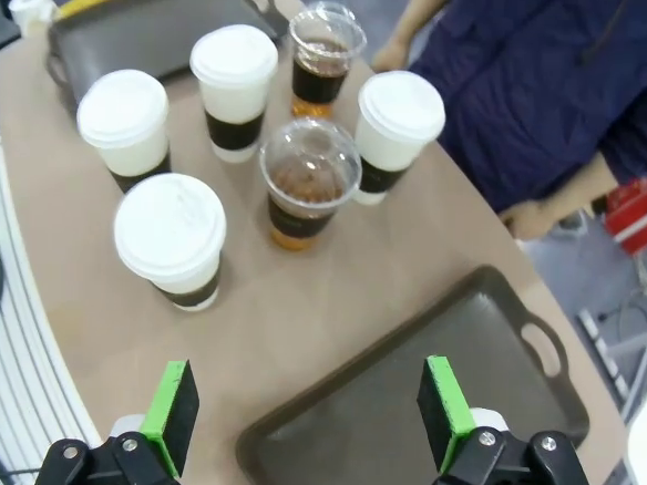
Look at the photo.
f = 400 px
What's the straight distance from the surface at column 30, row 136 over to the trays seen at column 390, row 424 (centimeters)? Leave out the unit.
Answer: 63.0
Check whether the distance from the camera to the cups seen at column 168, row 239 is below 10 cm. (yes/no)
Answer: no
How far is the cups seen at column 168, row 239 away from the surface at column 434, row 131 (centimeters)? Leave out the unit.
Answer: 27.0
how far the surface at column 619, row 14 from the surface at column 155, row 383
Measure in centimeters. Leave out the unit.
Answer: 70.3
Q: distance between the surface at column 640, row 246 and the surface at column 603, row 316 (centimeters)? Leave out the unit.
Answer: 54.1
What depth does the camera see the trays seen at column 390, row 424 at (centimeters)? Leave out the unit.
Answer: 41.1
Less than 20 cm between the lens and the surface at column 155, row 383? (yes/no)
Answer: no
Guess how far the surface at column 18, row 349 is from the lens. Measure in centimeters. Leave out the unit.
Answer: 47.9
